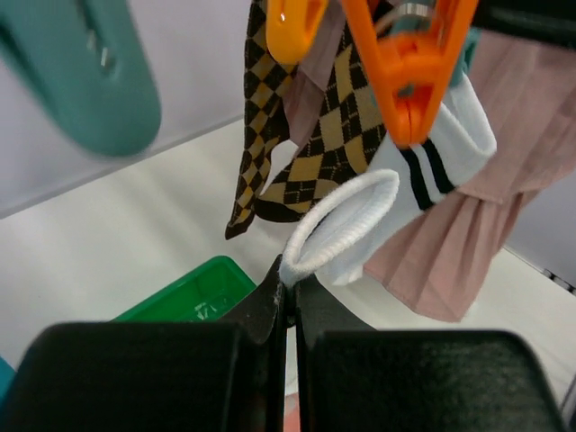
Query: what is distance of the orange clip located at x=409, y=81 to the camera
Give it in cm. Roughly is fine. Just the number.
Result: 9
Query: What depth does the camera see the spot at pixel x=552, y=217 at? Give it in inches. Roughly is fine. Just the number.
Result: 22
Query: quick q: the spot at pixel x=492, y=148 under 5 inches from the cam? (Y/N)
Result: N.
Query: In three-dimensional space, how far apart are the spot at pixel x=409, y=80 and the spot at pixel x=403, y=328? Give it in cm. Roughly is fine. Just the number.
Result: 45
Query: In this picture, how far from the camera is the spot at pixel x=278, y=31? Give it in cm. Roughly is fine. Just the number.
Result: 12
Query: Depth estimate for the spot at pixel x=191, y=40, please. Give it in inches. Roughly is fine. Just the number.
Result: 24
